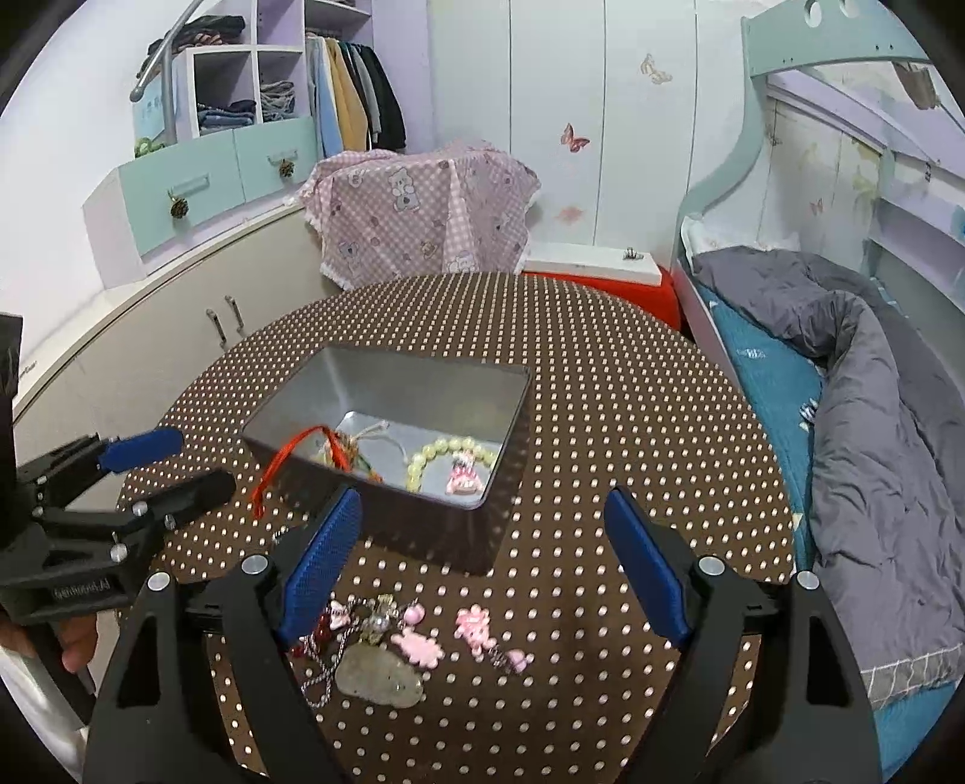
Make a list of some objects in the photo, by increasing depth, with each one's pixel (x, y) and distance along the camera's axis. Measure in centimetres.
- gray stone pendant: [375, 675]; 12.7 cm
- pink charm: [517, 659]; 13.3 cm
- pink charm: [421, 651]; 13.9 cm
- pink charm: [472, 624]; 15.1 cm
- pink charm: [414, 614]; 15.3 cm
- pink charm: [340, 617]; 15.5 cm
- pink charm: [464, 479]; 21.7 cm
- dark gray metal box: [423, 399]; 23.6 cm
- pink checkered cloth: [379, 216]; 94.9 cm
- black jacket: [392, 135]; 119.4 cm
- white box: [584, 260]; 134.8 cm

